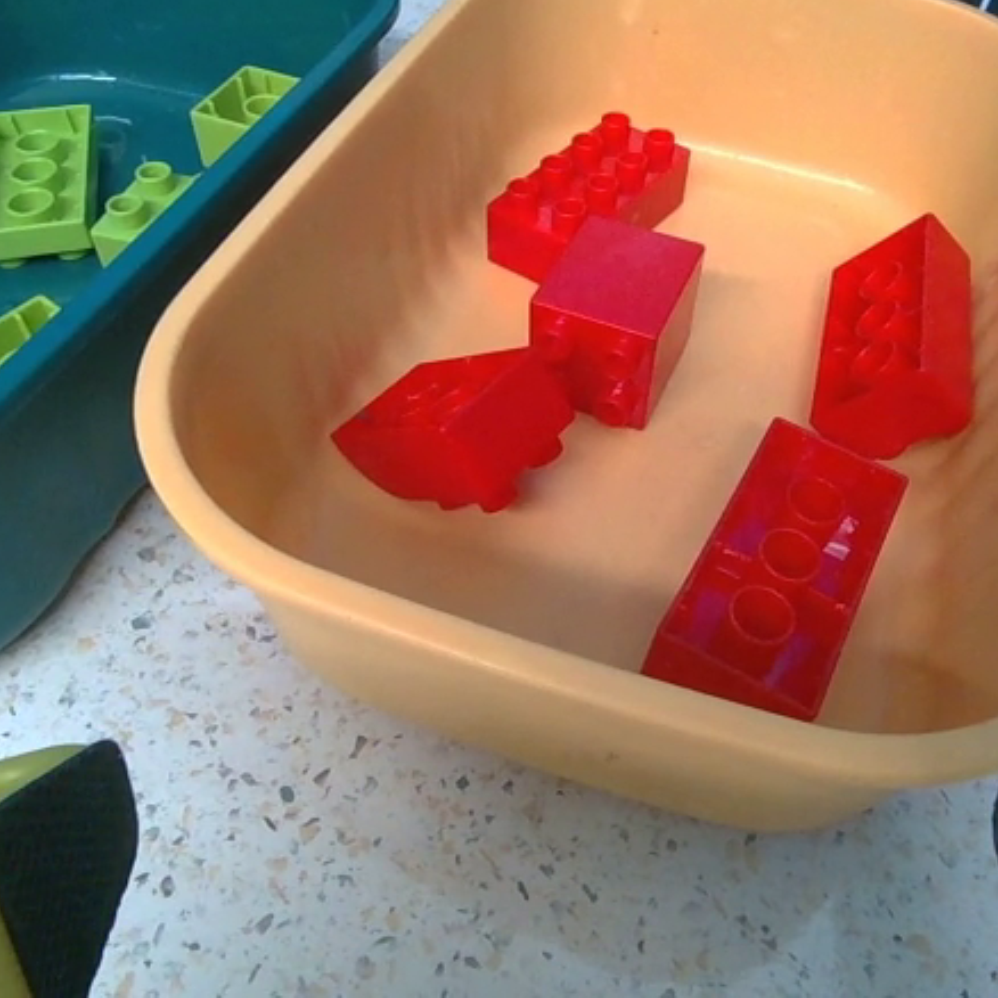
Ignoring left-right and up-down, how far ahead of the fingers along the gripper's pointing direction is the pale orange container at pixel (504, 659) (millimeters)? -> 28 millimeters.
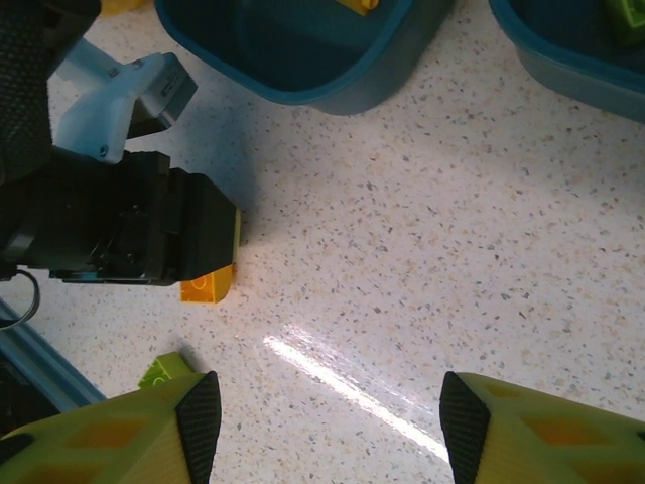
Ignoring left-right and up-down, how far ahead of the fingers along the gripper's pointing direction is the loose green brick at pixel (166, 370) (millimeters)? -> 145 millimeters.
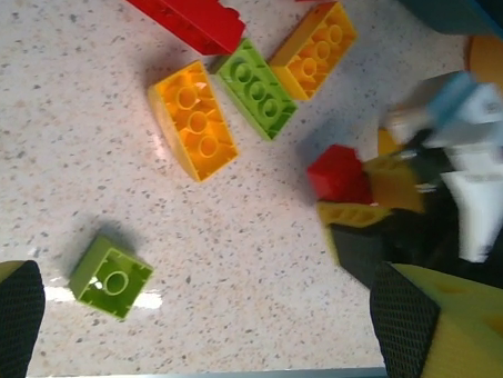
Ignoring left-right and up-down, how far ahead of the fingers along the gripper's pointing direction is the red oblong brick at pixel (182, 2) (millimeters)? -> 156 millimeters.
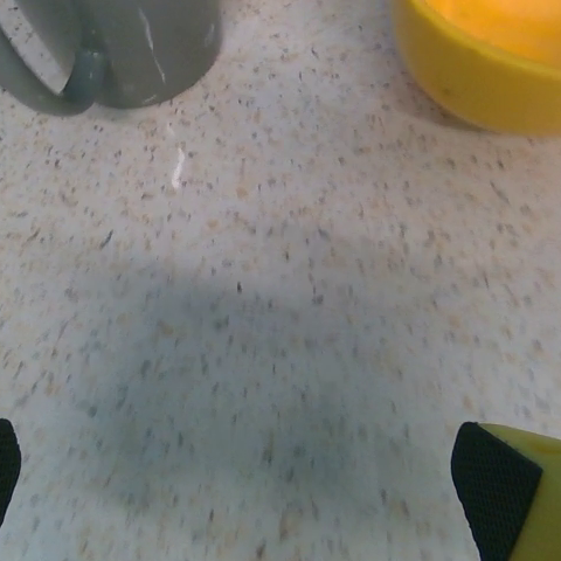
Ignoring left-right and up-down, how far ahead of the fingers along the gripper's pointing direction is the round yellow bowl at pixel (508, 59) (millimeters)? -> 62 millimeters.
